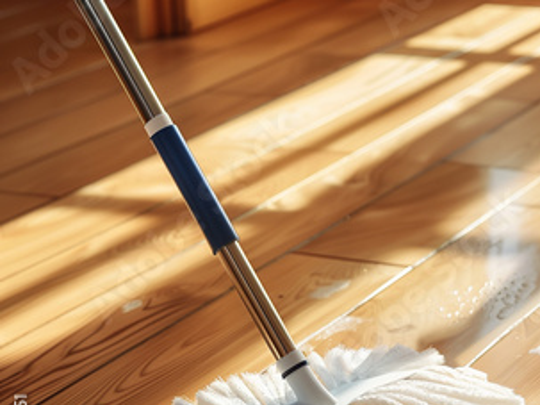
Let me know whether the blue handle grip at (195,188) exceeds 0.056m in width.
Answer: No.
